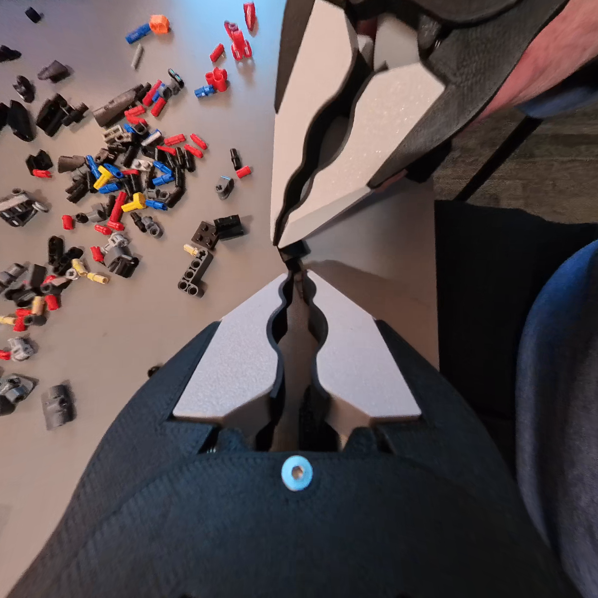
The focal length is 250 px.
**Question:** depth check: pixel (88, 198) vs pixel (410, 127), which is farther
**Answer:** Pixel (88, 198) lies farther out.

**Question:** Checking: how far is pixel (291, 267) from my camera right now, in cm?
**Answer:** 16.3 cm or so.

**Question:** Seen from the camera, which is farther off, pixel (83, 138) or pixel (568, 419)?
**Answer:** Pixel (83, 138) is more distant.

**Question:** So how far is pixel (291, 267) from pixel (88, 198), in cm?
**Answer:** approx 16.8 cm

